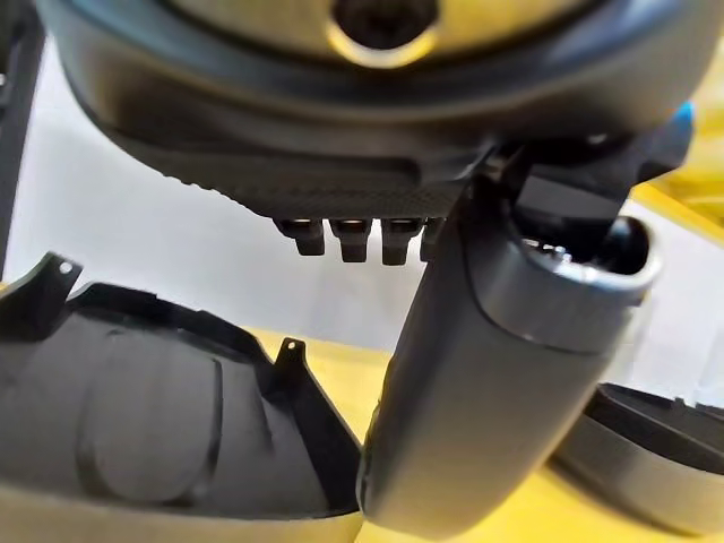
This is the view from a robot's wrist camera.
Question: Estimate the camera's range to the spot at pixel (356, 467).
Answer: It's about 0.166 metres away.

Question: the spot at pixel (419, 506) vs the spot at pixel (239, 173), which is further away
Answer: the spot at pixel (419, 506)

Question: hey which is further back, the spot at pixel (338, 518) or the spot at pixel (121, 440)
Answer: It would be the spot at pixel (121, 440).

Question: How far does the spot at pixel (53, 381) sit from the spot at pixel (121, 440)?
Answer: That's roughly 0.054 metres.

